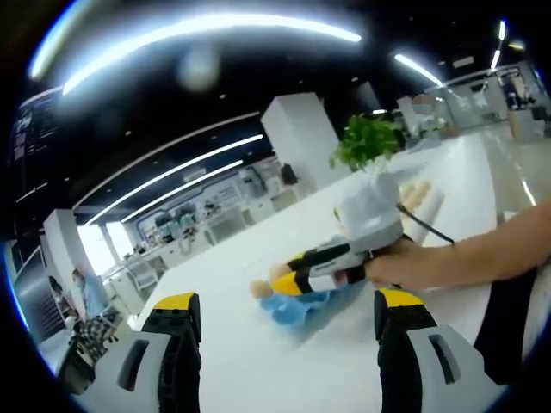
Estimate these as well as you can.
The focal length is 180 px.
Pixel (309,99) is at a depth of 3467 mm.
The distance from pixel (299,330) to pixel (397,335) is 219 mm.
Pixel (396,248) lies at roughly 179 mm from the camera.
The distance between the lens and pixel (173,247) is 2273 mm.
